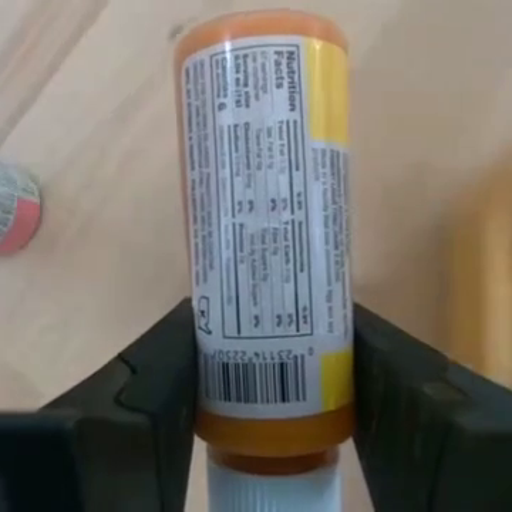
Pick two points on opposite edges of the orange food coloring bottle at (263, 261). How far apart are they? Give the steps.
True size: about 2.9 cm
Edge pixels: (190, 263), (348, 260)
Apparent size = sqrt((348 - 190)^2 + (263 - 260)^2) = 158 px
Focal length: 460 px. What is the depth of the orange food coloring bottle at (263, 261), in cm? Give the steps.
Distance from the camera = focal length * true size / apparent size = 460 * 2.9 / 158 = 8.4 cm
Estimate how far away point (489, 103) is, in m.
0.171
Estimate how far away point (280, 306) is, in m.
0.081
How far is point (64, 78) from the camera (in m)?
0.183
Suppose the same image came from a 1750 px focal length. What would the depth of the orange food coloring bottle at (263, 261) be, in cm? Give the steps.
Distance from the camera = focal length * true size / apparent size = 1750 * 2.9 / 158 = 32.1 cm
